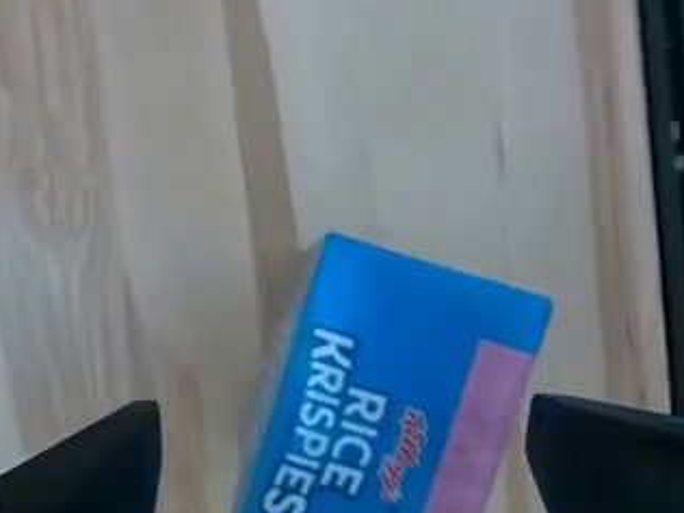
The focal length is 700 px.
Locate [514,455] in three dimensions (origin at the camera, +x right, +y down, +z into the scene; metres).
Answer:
(0.065, 0.076, 0.268)

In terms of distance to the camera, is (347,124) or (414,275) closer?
(414,275)

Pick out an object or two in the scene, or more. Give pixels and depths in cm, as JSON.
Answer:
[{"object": "blue cereal box", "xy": [386, 451], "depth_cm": 12.9}]

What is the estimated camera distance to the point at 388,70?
25.9 cm

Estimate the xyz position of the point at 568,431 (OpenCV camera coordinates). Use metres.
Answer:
(0.030, 0.024, 0.095)

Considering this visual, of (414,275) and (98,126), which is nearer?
(414,275)

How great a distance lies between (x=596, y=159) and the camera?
0.273m

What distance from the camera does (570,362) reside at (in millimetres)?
271

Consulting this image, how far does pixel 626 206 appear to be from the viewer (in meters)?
0.275

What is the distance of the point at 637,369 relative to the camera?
276 millimetres

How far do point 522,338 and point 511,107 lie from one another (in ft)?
0.502

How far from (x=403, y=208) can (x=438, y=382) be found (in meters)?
0.135

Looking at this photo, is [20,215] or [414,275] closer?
[414,275]

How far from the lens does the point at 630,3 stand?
276 millimetres

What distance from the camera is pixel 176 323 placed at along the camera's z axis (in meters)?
0.245

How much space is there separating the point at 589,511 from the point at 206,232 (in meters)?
0.181

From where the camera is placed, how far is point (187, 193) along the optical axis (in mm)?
246
